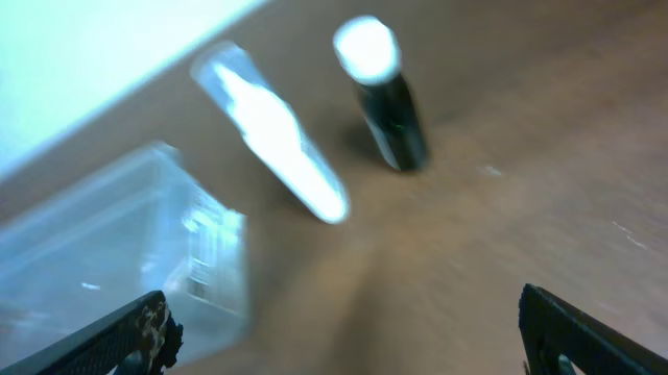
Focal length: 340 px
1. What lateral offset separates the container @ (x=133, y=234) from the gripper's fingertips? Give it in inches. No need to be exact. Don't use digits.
Left: seven inches
